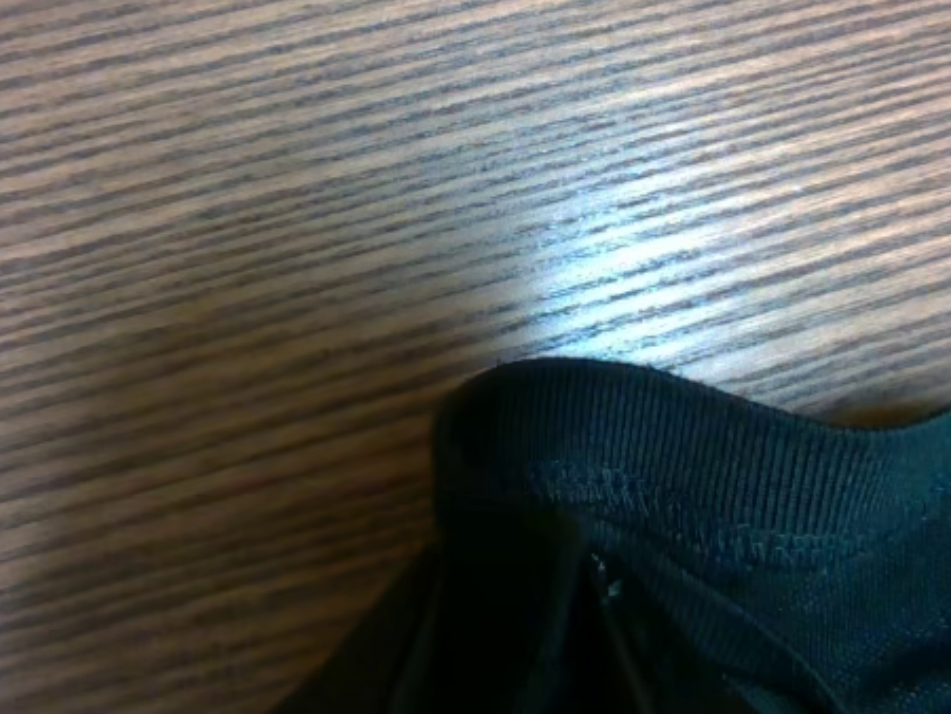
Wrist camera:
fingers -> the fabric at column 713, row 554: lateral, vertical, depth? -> The hand-frame displacement from the fingertips to the fabric is 1.1 inches right, 0.1 inches up and 0.0 inches forward.
